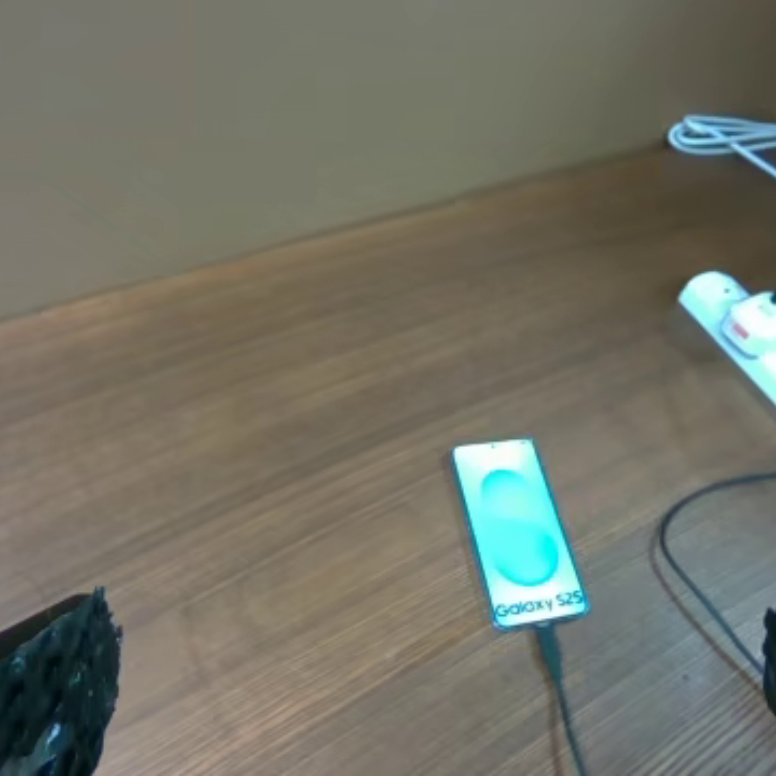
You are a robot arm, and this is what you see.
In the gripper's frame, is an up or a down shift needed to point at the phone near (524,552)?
down
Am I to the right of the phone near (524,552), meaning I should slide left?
no
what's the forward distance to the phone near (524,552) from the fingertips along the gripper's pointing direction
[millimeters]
approx. 328 mm
